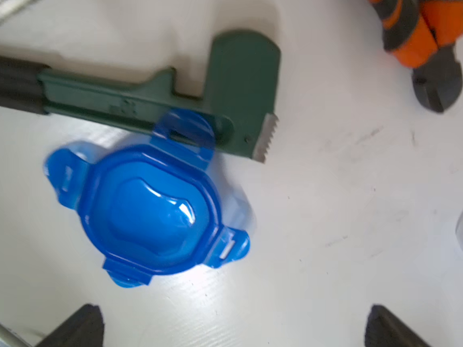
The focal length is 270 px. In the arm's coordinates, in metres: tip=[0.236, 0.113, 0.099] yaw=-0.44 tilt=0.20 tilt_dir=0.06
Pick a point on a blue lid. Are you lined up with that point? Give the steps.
Blue lid: at (143, 198)
Going straight down, the gripper lands at: (213, 211)
Error right in the image ≈ -0.040 m
Error up in the image ≈ 0.010 m
Image right, in the arm's axes = (cos(yaw), sin(yaw)) = (cos(-0.44), sin(-0.44)) = (0.905, -0.426)
Image up, in the arm's axes = (-sin(yaw), cos(yaw)) = (0.426, 0.905)
Move = error right × image right + error up × image up = -0.040 × (0.905, -0.426) + 0.010 × (0.426, 0.905) = (-0.032, 0.026) m
New position = tip + move = (0.236, 0.113) + (-0.032, 0.026) = (0.204, 0.139) m
Length of the move = √((-0.032)² + 0.026²) = 0.041 m
Lined up (within 0.02 m)? 0.041 ≥ 0.02, so no
